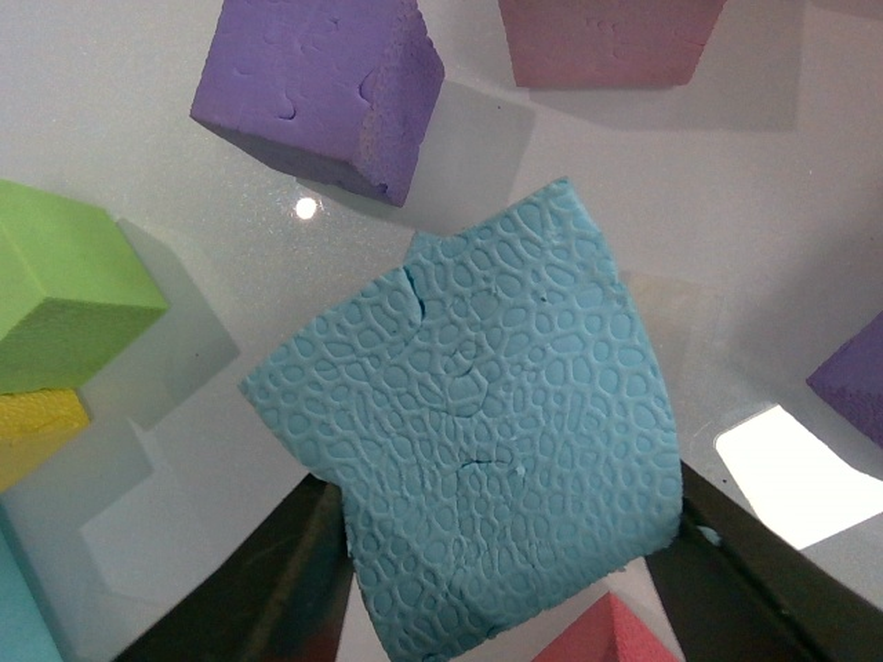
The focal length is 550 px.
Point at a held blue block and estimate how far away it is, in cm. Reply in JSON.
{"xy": [484, 442], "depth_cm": 8.2}
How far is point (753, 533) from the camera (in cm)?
7.3
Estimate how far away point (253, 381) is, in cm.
8.4
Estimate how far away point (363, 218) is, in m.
0.23
